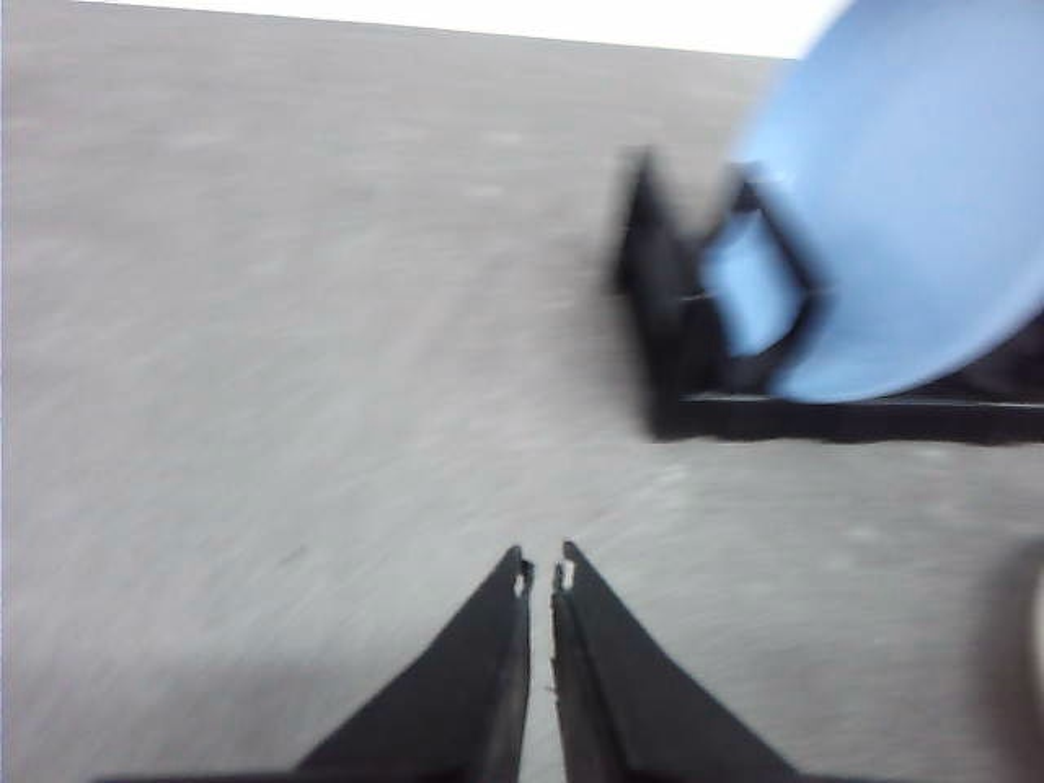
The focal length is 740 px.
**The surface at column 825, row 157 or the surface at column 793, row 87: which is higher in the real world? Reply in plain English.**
The one that's higher is the surface at column 793, row 87.

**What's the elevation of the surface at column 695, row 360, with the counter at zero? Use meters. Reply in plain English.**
Relative to the counter, the height of the surface at column 695, row 360 is 0.043 m.

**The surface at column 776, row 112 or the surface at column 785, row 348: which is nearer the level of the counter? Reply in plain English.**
Of the surface at column 776, row 112 and the surface at column 785, row 348, the surface at column 785, row 348 is lower.

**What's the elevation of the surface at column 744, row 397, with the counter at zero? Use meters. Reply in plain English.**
The surface at column 744, row 397 is 0.021 m above the counter.

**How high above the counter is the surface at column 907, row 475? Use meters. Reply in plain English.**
Relative to the counter, the height of the surface at column 907, row 475 is 0.000 m.

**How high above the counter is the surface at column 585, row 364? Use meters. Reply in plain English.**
The surface at column 585, row 364 is 0.000 m above the counter.

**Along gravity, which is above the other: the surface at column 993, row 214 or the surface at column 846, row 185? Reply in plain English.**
The one that's higher is the surface at column 993, row 214.

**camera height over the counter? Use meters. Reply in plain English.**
The camera is 0.232 m above the counter.

